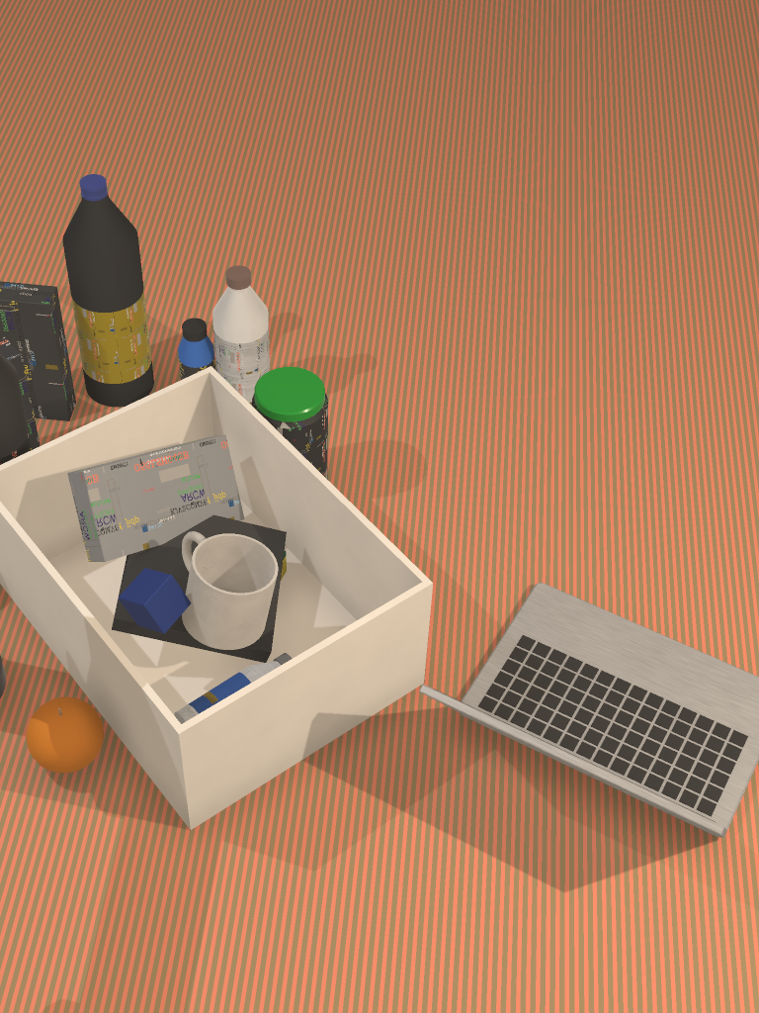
(1) So which is further, the spot at x=2, y=503 or the spot at x=40, y=427?
Solution: The more distant is the spot at x=40, y=427.
(2) Estimate the camera's range to the mug near x=231, y=573. No need to be exact.
Solution: The depth is 154 cm.
(3) What's the depth to the cube near x=154, y=600? No need to be exact.
Solution: Roughly 145 cm from the viewpoint.
(4) Checking: how far is the bottle near x=108, y=298 from my camera right now? No need to be exact.
Solution: About 172 cm from the camera.
(5) Relative to the camera, is the spot at x=685, y=78 farther off than the box near x=40, y=345?
Solution: yes
